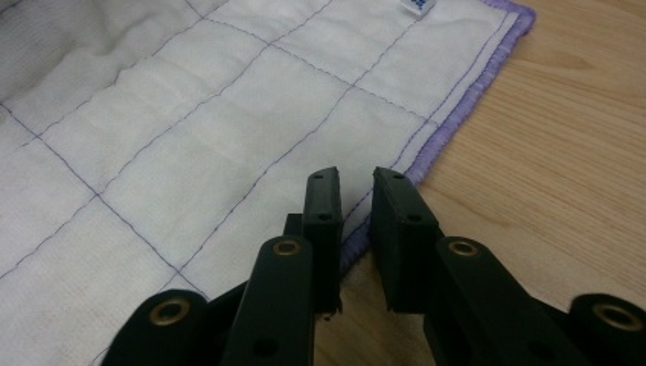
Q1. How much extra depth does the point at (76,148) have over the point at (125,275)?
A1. Along the viewing axis, the point at (76,148) lies beyond the point at (125,275) by 2.6 centimetres.

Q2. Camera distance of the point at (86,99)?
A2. The distance from the camera to the point at (86,99) comes out to 14.6 centimetres.

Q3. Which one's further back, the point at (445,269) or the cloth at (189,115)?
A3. Out of the point at (445,269) and the cloth at (189,115), the one further from the camera is the cloth at (189,115).

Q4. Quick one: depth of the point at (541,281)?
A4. Measured from the camera, the point at (541,281) is 10.2 centimetres away.

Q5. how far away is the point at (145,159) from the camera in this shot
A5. From where the picture was taken, the point at (145,159) is about 12.9 centimetres away.

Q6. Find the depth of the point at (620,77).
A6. Relative to the camera, the point at (620,77) sits at a depth of 14.3 centimetres.

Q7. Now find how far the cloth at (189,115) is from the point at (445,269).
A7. The Euclidean distance from the point at (445,269) to the cloth at (189,115) measures 11.9 centimetres.

